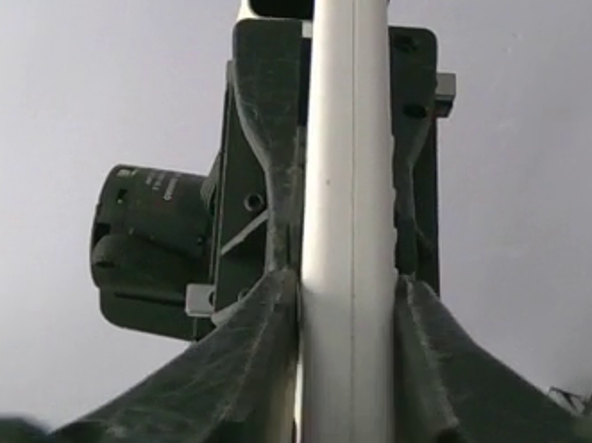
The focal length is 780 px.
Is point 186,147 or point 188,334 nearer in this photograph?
point 188,334

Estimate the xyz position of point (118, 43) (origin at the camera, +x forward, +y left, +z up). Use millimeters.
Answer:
(676, 150, 153)

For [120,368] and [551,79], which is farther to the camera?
[120,368]

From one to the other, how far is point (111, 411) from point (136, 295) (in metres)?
0.253

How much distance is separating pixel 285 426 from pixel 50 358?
659 millimetres

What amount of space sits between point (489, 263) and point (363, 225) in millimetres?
602

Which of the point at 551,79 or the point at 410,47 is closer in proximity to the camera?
the point at 410,47

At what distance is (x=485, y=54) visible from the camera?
0.672m

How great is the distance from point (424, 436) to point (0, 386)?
0.728 m

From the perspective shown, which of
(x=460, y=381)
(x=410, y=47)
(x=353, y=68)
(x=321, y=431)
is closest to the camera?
(x=460, y=381)

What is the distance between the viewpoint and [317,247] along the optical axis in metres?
0.138

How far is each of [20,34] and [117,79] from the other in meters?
0.088

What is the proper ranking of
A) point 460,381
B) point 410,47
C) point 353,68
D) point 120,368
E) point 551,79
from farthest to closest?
point 120,368
point 551,79
point 410,47
point 353,68
point 460,381

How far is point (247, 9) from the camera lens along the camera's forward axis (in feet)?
0.935

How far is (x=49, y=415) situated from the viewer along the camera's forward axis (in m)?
0.754

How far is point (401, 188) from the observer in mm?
213

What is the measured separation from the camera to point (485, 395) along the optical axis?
8.7 cm

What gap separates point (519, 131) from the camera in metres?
0.686

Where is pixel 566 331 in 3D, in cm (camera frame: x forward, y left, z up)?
(72.8, -26.1, -10.6)

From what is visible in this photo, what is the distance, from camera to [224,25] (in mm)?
670

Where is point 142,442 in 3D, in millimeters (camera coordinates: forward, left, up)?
(73, 14, -20)

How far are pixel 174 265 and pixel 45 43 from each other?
0.425 metres

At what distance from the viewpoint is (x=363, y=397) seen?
0.394 ft
